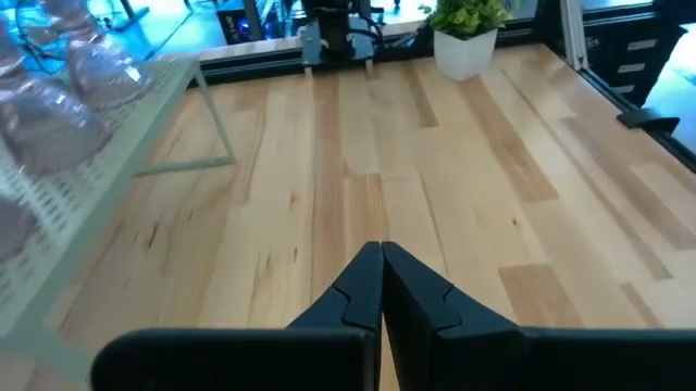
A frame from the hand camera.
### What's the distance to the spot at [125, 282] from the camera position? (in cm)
The spot at [125, 282] sits about 35.0 cm away.

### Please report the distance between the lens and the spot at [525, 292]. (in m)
Approximately 0.297 m.

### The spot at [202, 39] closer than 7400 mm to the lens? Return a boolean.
True

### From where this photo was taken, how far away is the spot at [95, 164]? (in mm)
It's roughly 257 mm from the lens.

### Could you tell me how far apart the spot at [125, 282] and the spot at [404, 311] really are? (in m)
Around 0.366 m, point to point.

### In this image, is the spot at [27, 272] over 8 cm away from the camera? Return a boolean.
True

